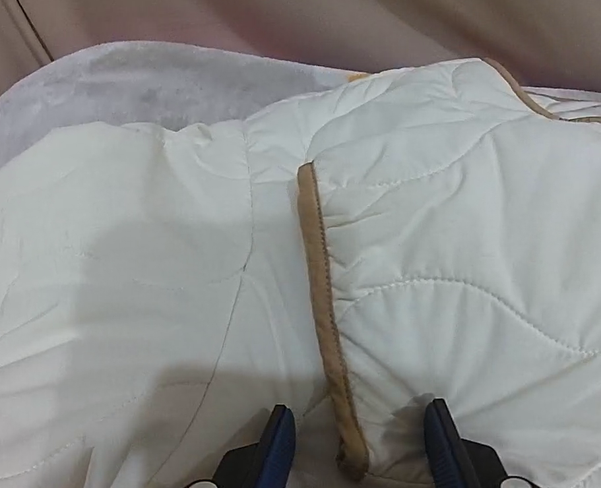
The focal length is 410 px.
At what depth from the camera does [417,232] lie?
0.135 m

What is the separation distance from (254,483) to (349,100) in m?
0.188

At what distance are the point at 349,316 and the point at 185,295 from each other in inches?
2.15

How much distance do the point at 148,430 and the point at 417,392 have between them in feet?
0.266

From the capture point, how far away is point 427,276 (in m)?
0.126

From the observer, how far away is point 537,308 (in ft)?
0.367

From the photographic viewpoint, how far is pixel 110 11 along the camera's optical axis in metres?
0.269

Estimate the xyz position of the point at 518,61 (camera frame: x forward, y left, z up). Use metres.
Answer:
(0.259, -0.158, 0.149)

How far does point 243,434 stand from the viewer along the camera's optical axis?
0.111 m

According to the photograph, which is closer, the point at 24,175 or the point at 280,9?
the point at 24,175

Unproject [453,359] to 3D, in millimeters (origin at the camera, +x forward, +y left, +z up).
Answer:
(110, -45, -33)

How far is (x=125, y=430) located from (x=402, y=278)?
0.099 m

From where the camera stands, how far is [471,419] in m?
0.101

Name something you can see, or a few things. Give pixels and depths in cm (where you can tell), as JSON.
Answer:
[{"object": "cream quilted jacket", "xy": [557, 250]}, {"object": "fleecy grey blanket", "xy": [128, 91], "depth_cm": 24.1}, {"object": "tan-edged cuff", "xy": [323, 276], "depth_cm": 13.0}]

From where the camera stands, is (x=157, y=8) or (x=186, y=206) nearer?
(x=186, y=206)

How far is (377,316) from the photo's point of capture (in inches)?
4.77

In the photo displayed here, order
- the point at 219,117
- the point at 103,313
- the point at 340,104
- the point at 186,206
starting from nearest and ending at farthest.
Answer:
the point at 103,313, the point at 186,206, the point at 340,104, the point at 219,117

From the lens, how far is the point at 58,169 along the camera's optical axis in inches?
6.48
